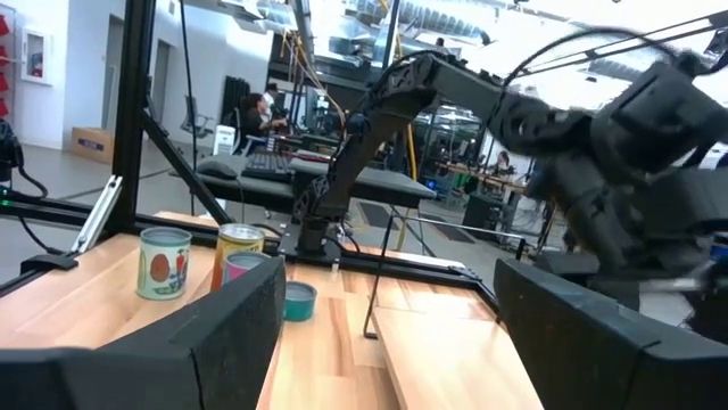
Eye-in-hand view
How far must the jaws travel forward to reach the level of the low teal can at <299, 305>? 34.8 cm
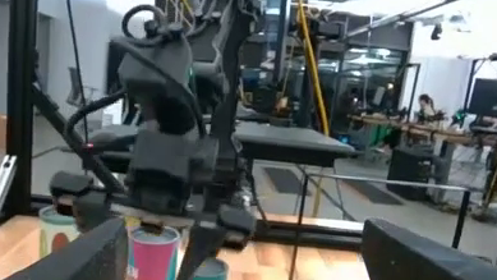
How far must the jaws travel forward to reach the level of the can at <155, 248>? 32.2 cm
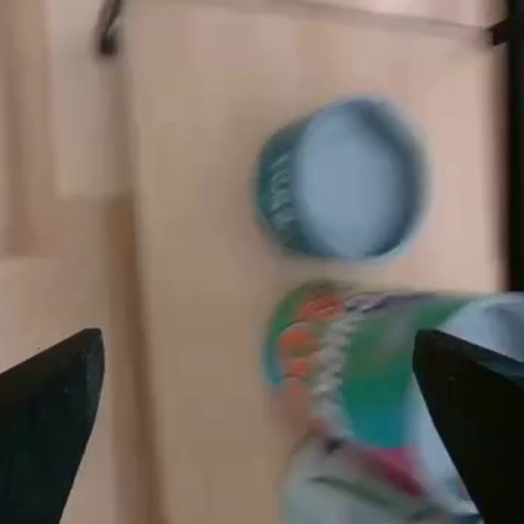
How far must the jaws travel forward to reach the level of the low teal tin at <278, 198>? 9.4 cm
